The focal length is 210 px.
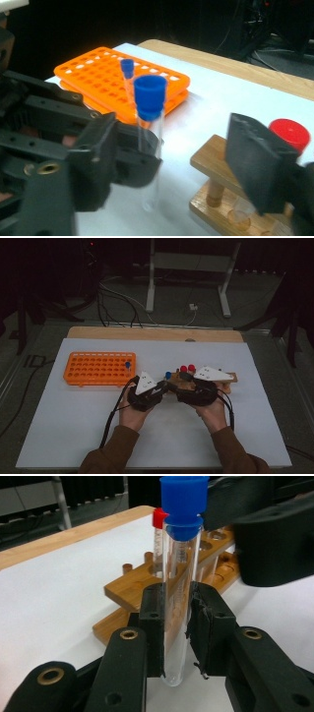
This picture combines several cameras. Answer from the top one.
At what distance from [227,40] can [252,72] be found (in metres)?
1.174

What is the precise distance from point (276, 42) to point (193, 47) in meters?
0.848

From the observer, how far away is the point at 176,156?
0.280m

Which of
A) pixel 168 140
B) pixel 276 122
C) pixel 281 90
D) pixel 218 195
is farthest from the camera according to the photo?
pixel 281 90

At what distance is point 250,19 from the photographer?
1630 mm

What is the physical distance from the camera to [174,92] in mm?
313

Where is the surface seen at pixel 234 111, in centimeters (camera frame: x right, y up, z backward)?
(11.9, 1.0, -33.4)

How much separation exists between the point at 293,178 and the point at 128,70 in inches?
8.29

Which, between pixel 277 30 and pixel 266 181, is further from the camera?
pixel 277 30

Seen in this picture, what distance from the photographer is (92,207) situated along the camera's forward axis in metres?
0.074

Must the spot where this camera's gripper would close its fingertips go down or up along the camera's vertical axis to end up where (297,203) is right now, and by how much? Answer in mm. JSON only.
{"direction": "down", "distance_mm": 20}

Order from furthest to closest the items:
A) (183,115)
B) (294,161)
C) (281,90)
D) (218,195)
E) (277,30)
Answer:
(277,30)
(281,90)
(183,115)
(218,195)
(294,161)

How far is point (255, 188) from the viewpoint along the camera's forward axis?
7.8 centimetres

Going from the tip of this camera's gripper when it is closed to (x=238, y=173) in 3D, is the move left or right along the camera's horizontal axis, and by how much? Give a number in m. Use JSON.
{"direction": "right", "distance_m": 0.029}

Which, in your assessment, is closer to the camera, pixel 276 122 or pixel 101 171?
pixel 101 171

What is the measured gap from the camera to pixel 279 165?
0.218 feet

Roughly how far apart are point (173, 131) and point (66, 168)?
0.839 feet

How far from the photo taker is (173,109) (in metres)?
0.352

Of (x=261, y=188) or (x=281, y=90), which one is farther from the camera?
(x=281, y=90)

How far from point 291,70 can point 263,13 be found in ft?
1.764

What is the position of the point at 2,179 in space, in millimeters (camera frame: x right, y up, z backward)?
(-71, -28, -95)

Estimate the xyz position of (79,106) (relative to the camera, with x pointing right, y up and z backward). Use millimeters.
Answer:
(-56, 8, -151)

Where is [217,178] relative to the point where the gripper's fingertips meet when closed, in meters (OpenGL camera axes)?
(0.038, -0.038, -0.044)

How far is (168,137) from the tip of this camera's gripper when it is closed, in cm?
19.5

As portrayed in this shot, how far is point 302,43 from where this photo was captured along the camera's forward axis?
140.6cm

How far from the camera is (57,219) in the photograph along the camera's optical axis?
4.6 centimetres

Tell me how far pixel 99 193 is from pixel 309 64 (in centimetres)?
194.4
